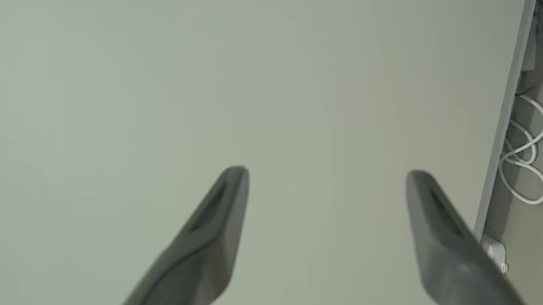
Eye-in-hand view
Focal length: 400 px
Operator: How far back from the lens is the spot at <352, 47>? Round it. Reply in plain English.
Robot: Looking through the camera, the spot at <352, 47> is about 64 cm away.
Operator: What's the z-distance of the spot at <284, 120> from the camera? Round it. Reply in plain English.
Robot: Measured from the camera, the spot at <284, 120> is 69 cm away.
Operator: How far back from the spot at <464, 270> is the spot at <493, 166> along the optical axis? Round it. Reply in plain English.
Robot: The extra depth of the spot at <493, 166> over the spot at <464, 270> is 64 cm.
